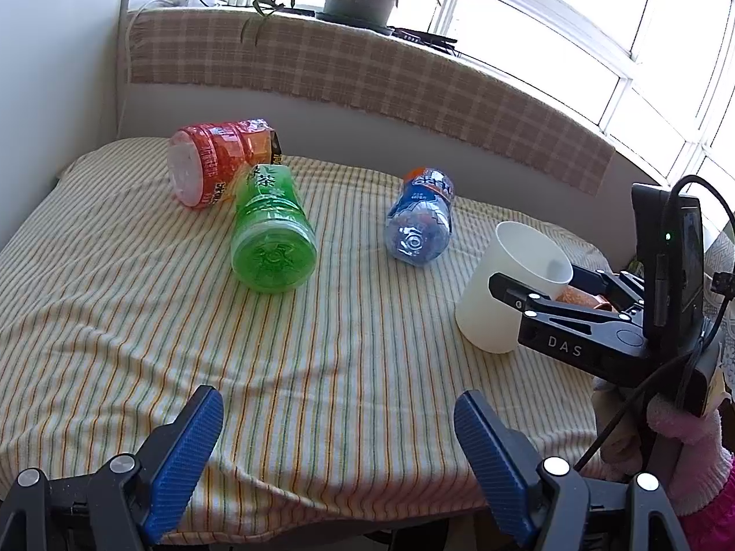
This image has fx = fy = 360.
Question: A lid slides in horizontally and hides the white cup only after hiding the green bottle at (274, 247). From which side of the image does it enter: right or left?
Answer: left

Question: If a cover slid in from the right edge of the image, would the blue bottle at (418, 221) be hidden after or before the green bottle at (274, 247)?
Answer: before

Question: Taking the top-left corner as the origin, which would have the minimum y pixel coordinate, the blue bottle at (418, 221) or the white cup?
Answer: the blue bottle

